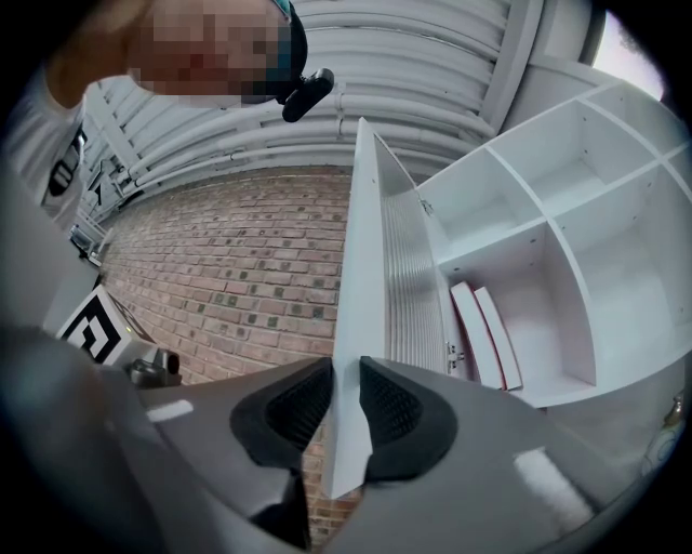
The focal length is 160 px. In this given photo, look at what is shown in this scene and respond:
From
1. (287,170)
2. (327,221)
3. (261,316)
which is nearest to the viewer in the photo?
(261,316)

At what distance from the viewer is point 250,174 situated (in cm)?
106.0

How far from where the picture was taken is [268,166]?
110.8cm

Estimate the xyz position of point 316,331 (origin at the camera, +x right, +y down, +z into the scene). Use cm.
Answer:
(-10.8, 20.6, 55.3)

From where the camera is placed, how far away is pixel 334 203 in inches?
33.79

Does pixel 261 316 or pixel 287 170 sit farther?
pixel 287 170

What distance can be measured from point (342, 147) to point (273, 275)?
95.1 centimetres

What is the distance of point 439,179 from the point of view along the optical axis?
453 millimetres

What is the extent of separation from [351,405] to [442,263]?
0.36m

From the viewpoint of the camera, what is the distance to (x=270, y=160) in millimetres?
1101

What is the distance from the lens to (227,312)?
1.879 feet

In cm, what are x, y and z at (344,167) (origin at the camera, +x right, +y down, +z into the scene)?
(-1.8, -77.3, 106.6)

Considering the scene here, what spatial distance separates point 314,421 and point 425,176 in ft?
4.55

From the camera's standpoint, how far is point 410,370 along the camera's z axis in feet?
0.25

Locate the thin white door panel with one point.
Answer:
(362,271)

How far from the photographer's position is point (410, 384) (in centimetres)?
6.3

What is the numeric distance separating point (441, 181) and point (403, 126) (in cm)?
69.9

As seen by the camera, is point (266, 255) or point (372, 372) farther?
point (266, 255)
